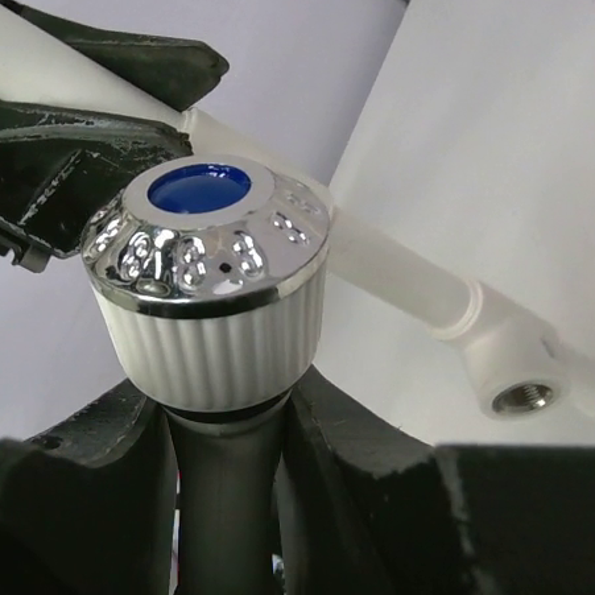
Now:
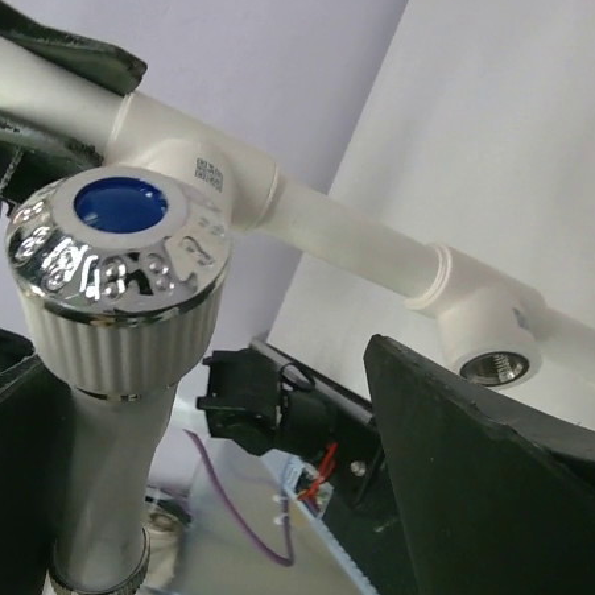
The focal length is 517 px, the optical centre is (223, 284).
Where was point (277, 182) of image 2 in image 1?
moved
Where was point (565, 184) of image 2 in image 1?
[586, 291]
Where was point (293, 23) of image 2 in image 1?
[277, 71]
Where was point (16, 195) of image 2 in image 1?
moved
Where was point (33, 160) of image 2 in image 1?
moved
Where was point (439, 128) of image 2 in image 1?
[434, 203]
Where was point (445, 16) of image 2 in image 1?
[436, 84]
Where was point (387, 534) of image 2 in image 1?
out of view
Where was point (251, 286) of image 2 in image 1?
hidden
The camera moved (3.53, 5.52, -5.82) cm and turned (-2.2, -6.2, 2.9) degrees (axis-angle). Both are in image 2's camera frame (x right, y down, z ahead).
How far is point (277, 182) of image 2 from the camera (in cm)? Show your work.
Same point in image 1: it moved, so can't triangulate
Depth by eye ≈ 20.2 cm
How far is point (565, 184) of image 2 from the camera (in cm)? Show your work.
Same point in image 1: (586, 291)
Lens distortion: too large to triangulate
Depth by eye ≈ 39.3 cm
